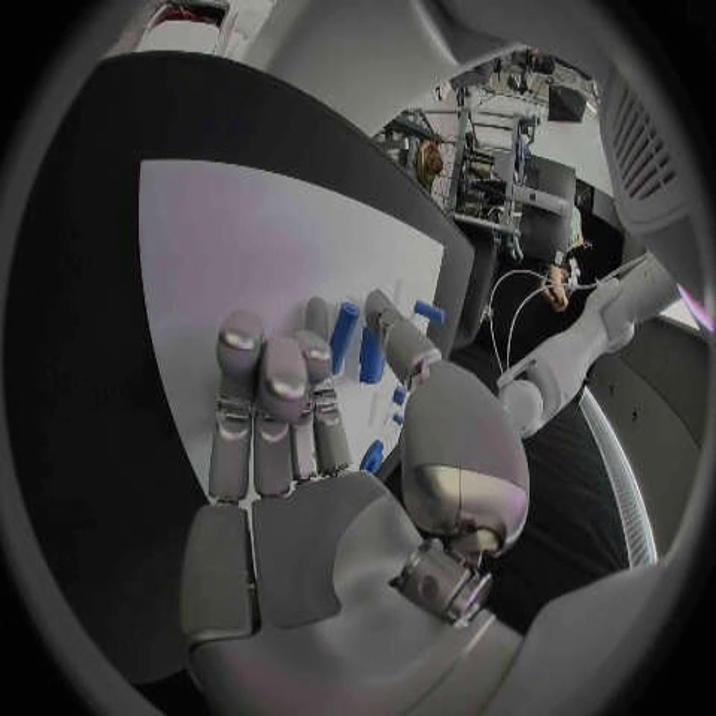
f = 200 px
From where this photo was taken, how far away is the surface at <510, 393>? Reply in plain English.
Answer: Approximately 11.7 in.
hey which is further back, the surface at <367, 345> or the surface at <205, 390>
Reply in plain English.
Answer: The surface at <367, 345> is the more distant one.
how far is it the surface at <510, 393> to the surface at <285, 208>
Reply in plain English.
Answer: Straight line: 15.9 in.
